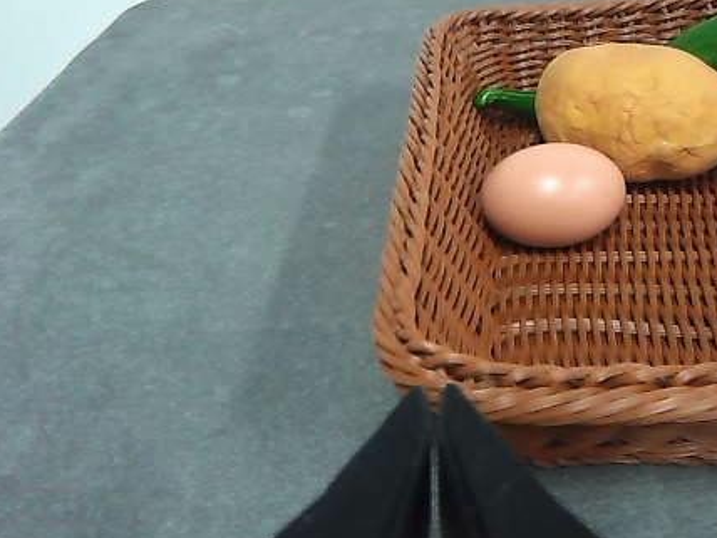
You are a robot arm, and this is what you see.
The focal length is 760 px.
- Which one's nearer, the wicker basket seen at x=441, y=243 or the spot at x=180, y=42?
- Pretty sure it's the wicker basket seen at x=441, y=243.
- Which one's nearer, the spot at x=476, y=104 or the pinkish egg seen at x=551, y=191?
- Pretty sure it's the pinkish egg seen at x=551, y=191.
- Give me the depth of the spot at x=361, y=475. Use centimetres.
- Roughly 9.5 centimetres.
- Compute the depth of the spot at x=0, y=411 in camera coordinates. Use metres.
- It's about 0.302 metres away.
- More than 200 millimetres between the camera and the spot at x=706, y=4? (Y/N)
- Y
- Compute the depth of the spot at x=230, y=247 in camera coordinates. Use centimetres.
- That's 36.7 centimetres.
